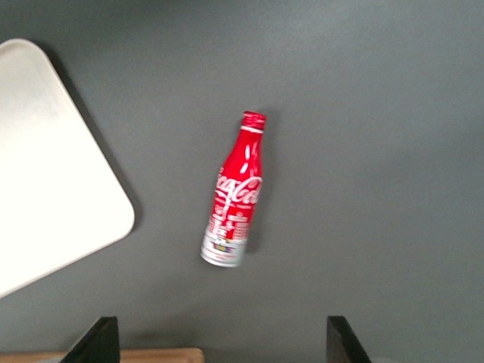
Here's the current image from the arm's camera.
1. What is the real-world size of the bottle at its longest in millimetres? Spell it out.
one hundred eighty-six millimetres
2. What does the bottle measure across in millimetres? Spell it out.
fifty-three millimetres
3. Estimate depth: the bottle. (Unit: millimetres) Spell it out.
four hundred nine millimetres
